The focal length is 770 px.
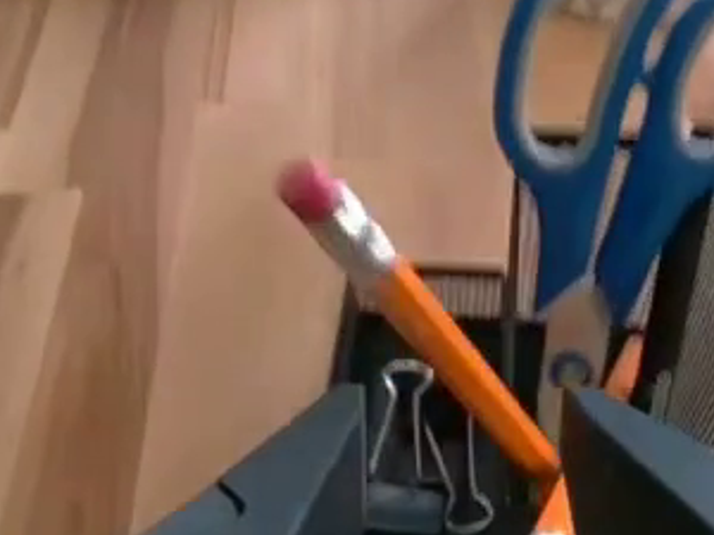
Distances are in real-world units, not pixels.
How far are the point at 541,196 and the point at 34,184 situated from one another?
0.798 feet

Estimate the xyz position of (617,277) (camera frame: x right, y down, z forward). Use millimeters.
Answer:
(63, 2, 183)

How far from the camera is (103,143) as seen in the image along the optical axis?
1.159 ft

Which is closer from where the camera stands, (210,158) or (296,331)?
(296,331)

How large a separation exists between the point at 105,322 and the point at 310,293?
0.256 ft

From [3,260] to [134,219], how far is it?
54 mm

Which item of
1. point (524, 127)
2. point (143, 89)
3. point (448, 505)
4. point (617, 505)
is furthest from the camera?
point (143, 89)

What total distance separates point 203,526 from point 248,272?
24.2cm

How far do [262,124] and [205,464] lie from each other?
0.520 ft

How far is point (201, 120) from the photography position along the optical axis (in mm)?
356

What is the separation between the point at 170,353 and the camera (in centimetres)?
28.7

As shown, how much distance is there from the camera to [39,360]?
29.0 centimetres

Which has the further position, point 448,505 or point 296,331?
point 296,331

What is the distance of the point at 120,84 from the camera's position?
37.5 cm

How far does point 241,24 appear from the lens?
394 millimetres

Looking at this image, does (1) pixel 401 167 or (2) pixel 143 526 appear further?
(1) pixel 401 167

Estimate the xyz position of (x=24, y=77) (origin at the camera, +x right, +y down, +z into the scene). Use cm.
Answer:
(-16.0, -9.2, 38.4)

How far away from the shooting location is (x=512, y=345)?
0.25 m

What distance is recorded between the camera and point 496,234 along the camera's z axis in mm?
305

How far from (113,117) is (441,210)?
0.525 feet

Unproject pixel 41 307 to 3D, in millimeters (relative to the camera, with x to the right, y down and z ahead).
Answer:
(-121, 16, 304)

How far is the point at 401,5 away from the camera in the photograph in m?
0.39

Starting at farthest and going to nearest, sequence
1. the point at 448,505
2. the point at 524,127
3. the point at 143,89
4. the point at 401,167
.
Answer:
the point at 143,89 > the point at 401,167 > the point at 448,505 > the point at 524,127
